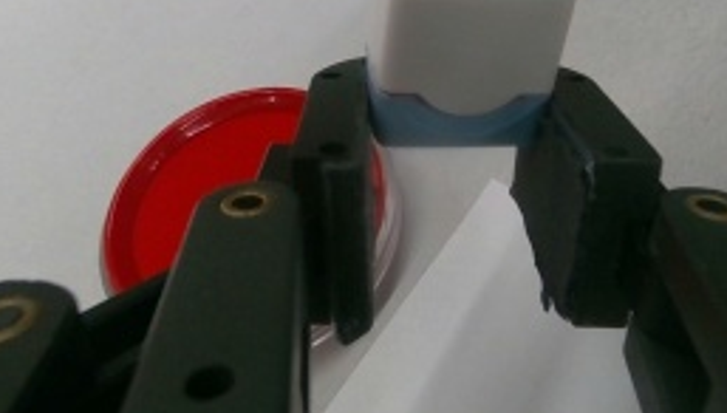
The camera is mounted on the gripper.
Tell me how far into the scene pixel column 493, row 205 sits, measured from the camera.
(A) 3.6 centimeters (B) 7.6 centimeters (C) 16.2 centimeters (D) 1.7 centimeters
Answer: (C)
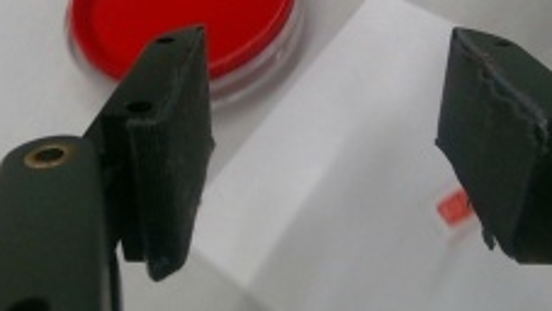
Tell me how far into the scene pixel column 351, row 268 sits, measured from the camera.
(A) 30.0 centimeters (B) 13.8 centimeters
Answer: (B)
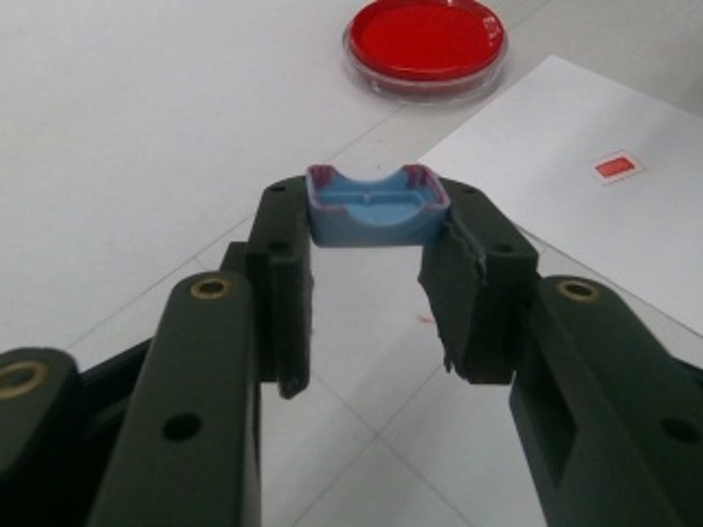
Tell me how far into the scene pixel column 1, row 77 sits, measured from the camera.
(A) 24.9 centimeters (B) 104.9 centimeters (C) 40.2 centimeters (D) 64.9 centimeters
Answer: (A)
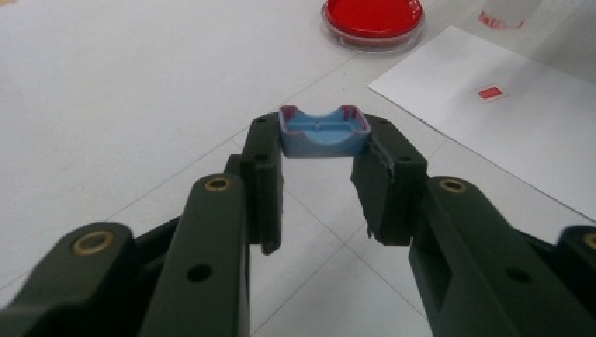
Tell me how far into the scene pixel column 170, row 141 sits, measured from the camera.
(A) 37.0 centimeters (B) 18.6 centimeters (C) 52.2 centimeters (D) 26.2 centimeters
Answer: (B)
